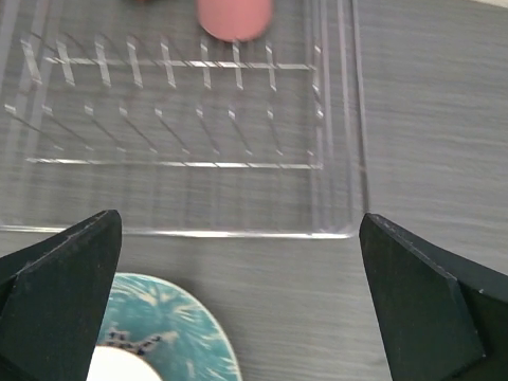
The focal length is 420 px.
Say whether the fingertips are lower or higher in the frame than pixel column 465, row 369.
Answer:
The fingertips are higher in the frame.
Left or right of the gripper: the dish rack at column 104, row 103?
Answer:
Looks like left.
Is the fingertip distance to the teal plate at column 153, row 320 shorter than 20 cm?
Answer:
No.
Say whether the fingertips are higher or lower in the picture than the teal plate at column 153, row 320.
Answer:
The fingertips are higher in the picture.
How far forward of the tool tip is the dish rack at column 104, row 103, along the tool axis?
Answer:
Something like 253 mm.
